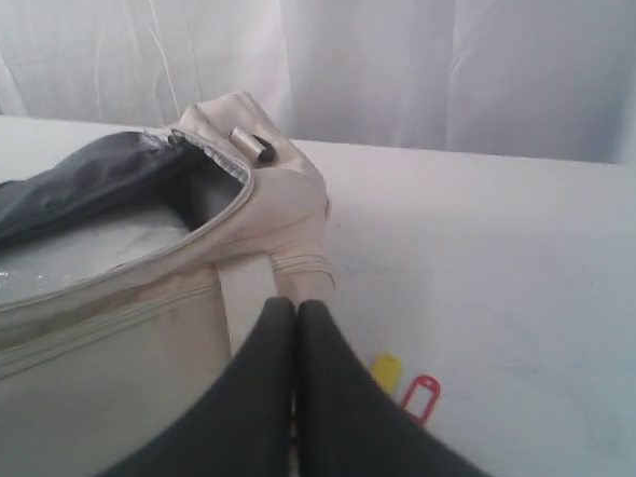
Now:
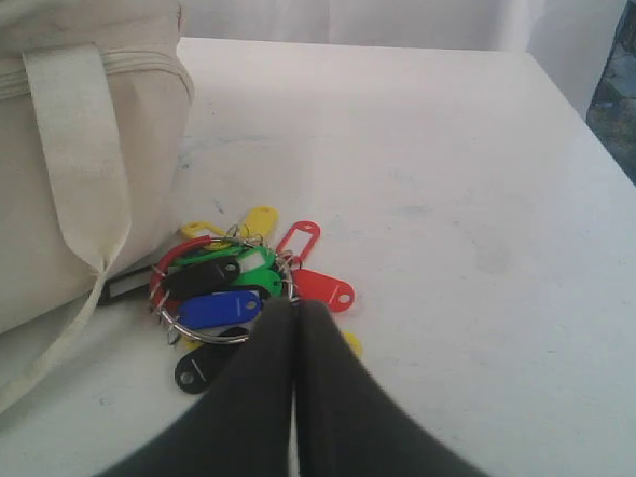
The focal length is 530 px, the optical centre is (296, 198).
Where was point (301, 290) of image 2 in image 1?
hidden
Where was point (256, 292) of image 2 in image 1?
hidden
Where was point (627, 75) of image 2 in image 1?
out of view
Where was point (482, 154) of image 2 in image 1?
[600, 304]
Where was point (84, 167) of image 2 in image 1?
hidden
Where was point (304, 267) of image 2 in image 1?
[425, 430]
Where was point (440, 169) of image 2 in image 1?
[556, 320]
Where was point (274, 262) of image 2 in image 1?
hidden
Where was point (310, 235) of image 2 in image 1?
[431, 393]
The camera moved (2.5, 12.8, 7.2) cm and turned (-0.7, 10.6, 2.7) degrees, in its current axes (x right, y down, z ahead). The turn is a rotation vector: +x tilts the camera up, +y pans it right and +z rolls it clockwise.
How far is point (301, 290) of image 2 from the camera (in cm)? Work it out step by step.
Match in image 1: hidden, so can't triangulate
Depth ~ 34.7 cm
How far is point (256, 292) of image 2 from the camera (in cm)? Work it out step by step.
Match in image 1: hidden, so can't triangulate
Depth ~ 32.9 cm
